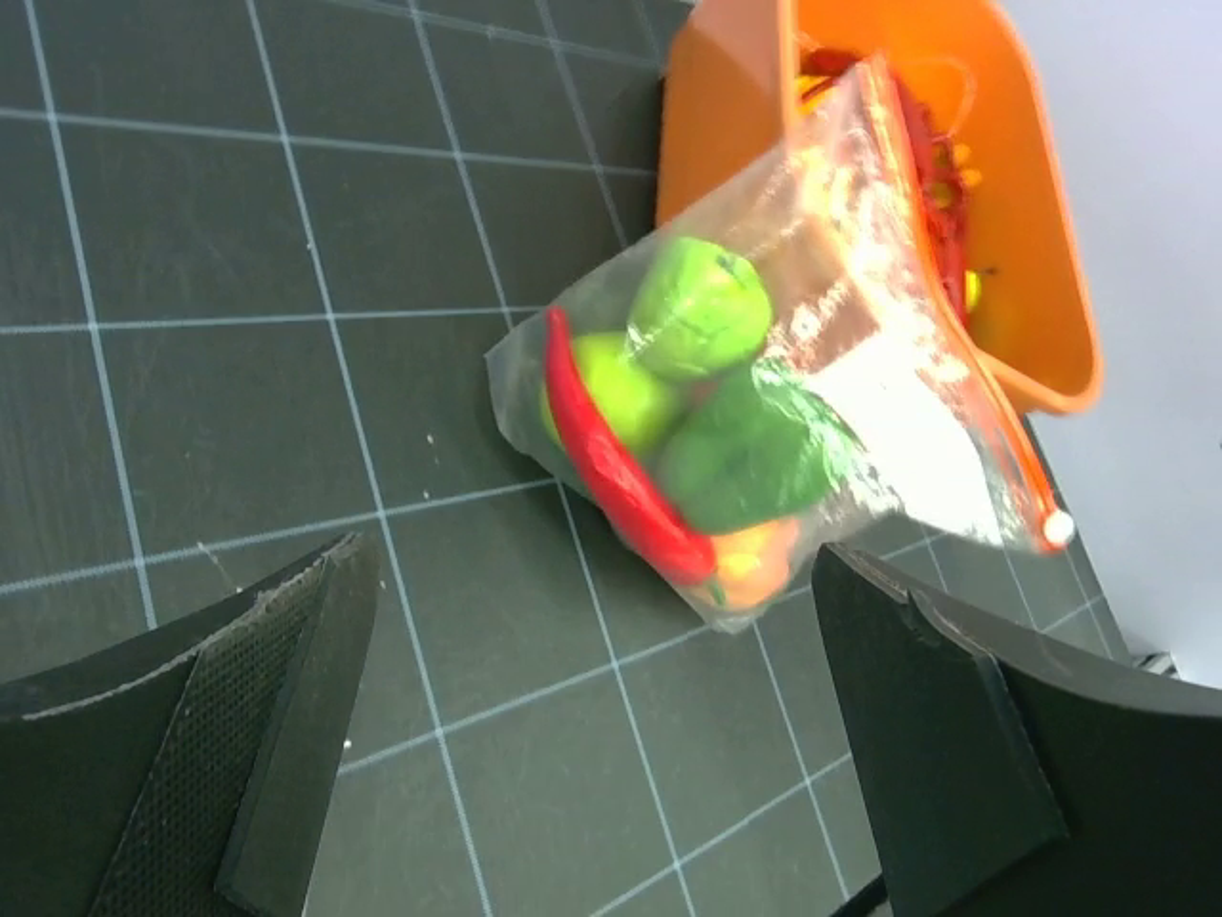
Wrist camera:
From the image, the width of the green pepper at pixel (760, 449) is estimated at 87 mm.
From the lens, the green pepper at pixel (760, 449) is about 336 mm away.
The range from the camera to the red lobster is 573 mm.
